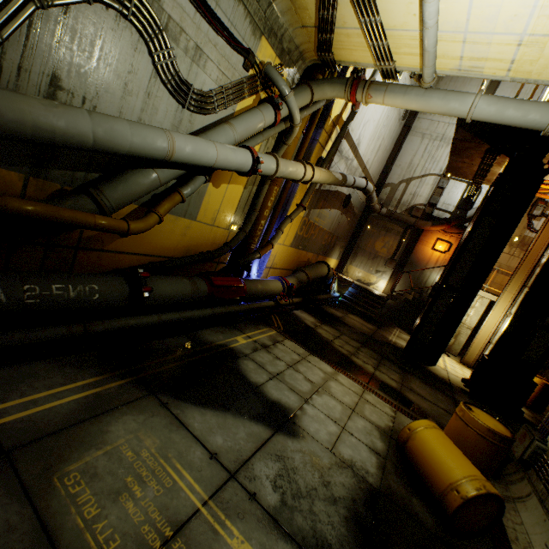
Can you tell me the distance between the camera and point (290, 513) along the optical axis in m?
2.95

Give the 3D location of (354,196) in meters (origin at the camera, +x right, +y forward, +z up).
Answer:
(4.62, 15.80, 4.52)

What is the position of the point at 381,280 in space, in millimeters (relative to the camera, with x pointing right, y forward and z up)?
(6961, 17891, -419)

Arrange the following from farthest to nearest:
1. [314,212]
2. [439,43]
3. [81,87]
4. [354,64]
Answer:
[314,212] > [354,64] > [439,43] > [81,87]

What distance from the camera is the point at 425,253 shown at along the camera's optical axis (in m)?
16.7

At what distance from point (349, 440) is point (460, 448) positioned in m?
1.73

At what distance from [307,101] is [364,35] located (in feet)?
6.04

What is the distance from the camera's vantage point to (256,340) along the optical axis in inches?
260

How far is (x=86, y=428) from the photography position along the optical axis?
292 cm

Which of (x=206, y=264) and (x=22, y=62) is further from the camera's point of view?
(x=206, y=264)

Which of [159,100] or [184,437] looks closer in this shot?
[184,437]

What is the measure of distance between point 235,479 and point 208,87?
6795 millimetres

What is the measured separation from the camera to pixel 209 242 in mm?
7770

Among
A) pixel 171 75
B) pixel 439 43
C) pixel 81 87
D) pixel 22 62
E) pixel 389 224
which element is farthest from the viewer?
pixel 389 224

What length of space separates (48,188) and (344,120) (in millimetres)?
10369

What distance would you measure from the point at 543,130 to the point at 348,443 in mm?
7266

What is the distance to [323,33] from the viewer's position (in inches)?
245

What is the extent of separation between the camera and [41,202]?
3.88 m

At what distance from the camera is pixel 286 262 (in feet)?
40.8

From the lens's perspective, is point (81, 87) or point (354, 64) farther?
point (354, 64)

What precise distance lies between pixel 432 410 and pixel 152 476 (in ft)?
22.3

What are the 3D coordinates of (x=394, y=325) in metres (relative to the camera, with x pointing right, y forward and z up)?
(6.77, 15.52, -2.89)

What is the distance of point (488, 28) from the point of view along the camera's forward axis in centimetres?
470
